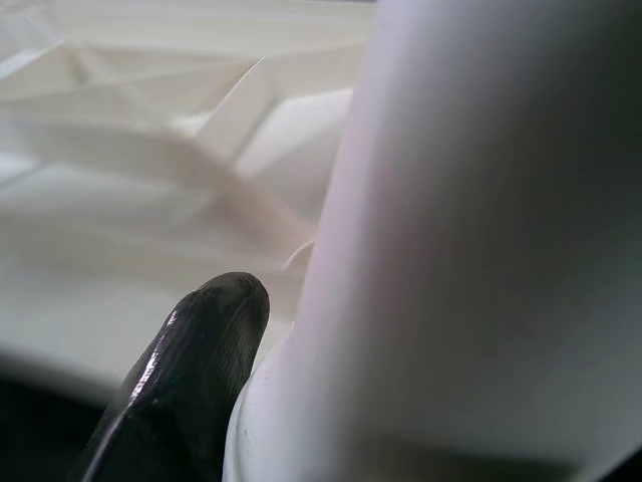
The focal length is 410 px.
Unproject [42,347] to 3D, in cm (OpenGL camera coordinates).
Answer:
(-9.8, -3.9, -14.2)

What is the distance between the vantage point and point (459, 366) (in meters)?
0.062

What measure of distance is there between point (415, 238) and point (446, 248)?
1.0 centimetres

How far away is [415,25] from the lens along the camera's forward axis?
10.0cm

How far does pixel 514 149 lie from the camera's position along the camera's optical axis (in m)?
0.066

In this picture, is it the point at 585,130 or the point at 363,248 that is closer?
the point at 585,130

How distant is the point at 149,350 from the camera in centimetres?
8.9

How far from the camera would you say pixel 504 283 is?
0.063 meters

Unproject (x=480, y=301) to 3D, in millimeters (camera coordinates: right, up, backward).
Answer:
(25, -10, -64)

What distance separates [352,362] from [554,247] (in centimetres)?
3.9

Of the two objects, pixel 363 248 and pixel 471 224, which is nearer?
pixel 471 224

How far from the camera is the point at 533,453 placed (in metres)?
0.060

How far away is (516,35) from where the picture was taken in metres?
0.071

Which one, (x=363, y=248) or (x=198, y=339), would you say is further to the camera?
(x=363, y=248)

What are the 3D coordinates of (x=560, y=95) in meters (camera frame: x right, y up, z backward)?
(0.037, 0.022, -0.063)

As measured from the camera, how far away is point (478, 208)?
2.67 inches

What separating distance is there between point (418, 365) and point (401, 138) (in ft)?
0.177

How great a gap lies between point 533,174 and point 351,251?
0.188ft

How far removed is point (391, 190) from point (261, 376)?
0.052 m

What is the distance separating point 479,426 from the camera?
2.37 inches
